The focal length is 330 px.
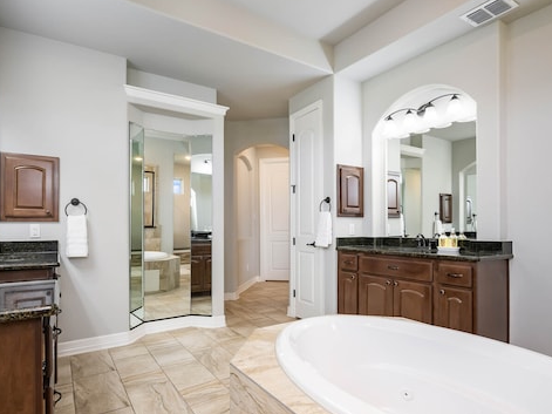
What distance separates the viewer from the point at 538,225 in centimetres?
250

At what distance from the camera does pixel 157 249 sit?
348 cm

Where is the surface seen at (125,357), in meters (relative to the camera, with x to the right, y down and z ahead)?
(-1.28, 1.28, 2.70)

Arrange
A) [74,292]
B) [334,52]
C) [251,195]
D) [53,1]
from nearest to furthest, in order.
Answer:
[53,1]
[74,292]
[334,52]
[251,195]

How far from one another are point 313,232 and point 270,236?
2.84 m

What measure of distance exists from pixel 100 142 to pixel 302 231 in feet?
7.67

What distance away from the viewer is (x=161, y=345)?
9.77ft

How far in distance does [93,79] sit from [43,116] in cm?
54

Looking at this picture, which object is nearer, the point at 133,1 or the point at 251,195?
the point at 133,1

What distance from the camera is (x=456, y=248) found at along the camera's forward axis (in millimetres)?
2844

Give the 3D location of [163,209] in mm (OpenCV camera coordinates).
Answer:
(-1215, 31, 3501)

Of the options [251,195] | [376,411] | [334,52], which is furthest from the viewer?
[251,195]

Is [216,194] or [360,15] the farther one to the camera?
[216,194]

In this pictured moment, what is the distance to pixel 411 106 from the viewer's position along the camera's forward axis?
3455 millimetres

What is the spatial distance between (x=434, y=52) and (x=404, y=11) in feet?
1.61

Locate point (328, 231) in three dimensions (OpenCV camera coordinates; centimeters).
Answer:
(56, 27, 350)

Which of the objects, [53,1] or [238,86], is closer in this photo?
[53,1]

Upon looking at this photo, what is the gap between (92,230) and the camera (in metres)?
2.88

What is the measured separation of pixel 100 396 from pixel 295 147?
3.18 metres

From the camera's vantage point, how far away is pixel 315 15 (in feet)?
10.0

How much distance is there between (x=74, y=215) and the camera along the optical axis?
277 centimetres

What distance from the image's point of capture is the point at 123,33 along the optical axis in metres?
2.73

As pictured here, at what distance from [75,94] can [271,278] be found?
4.65m
